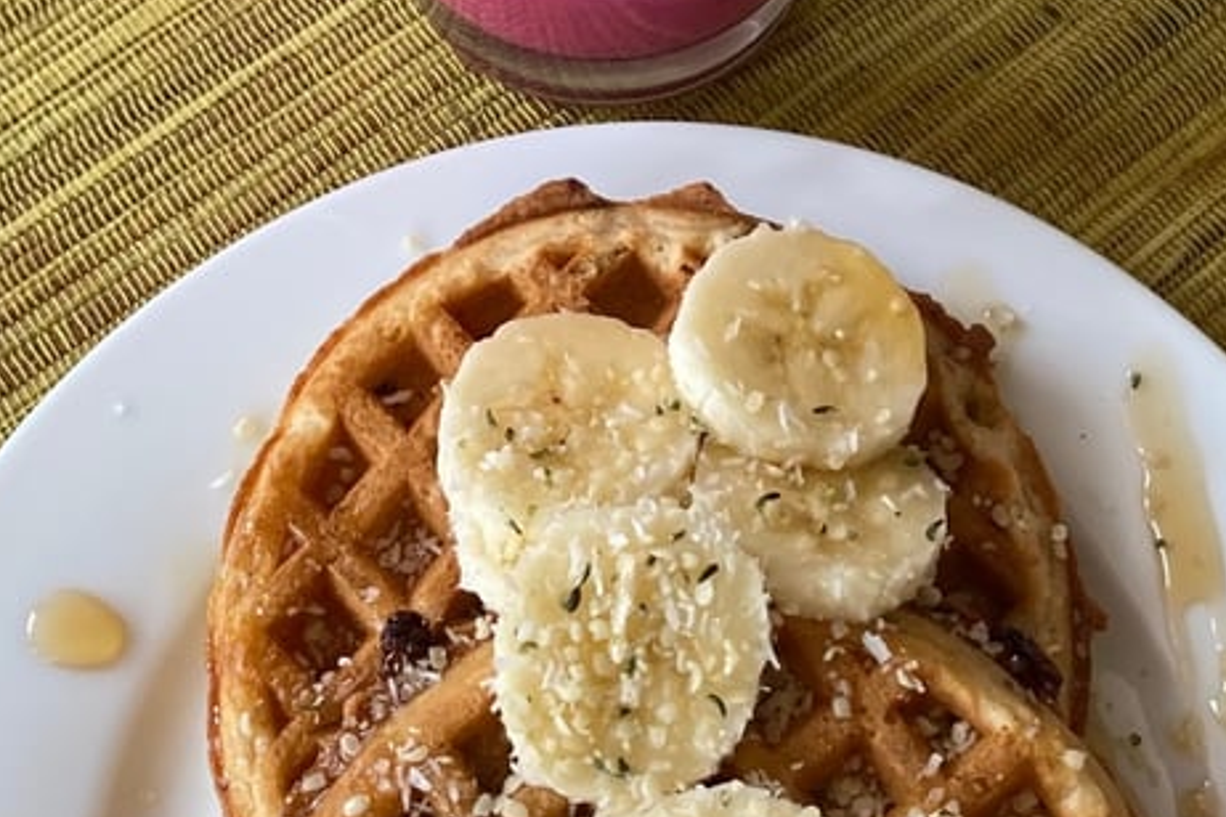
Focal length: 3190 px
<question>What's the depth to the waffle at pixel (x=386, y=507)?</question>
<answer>14.8 inches or so.</answer>
